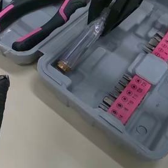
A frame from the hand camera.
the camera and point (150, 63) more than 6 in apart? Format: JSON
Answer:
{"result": true}
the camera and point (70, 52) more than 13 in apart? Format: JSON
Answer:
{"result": false}
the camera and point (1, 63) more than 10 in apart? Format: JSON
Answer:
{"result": false}
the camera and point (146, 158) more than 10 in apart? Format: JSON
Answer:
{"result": false}
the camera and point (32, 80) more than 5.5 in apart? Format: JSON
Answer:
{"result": true}
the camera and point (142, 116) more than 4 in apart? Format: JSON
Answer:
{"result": true}
